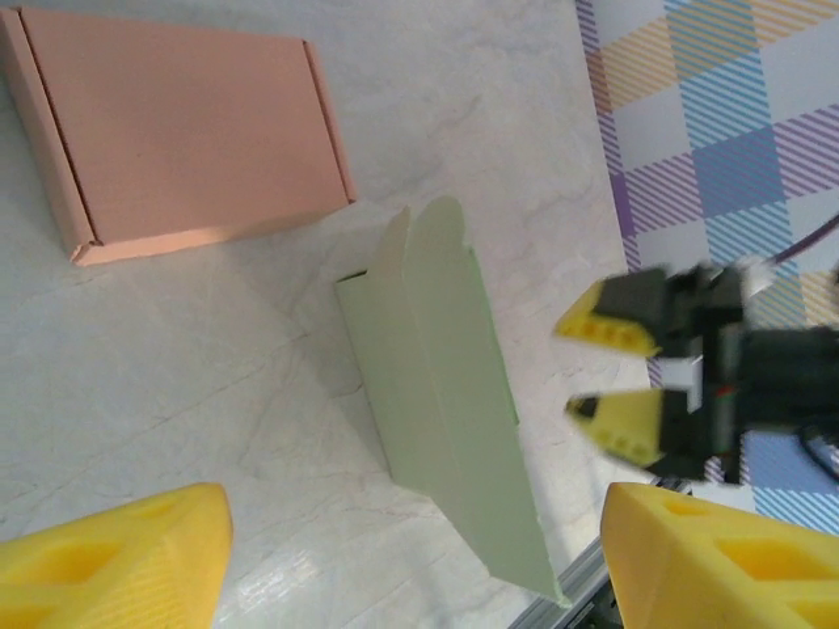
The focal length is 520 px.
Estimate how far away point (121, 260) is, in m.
0.263
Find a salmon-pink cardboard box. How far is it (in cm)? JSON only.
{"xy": [178, 136], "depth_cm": 24.8}
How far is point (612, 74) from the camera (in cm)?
70.4
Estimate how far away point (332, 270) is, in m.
0.351
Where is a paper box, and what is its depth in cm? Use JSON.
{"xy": [417, 317], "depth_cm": 25.9}
